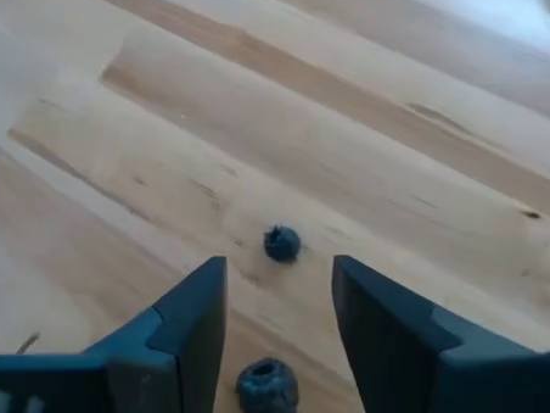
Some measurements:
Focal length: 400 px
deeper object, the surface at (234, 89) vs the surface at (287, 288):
the surface at (234, 89)
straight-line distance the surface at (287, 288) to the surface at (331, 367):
35 millimeters
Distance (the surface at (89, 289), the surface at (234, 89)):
116 millimeters
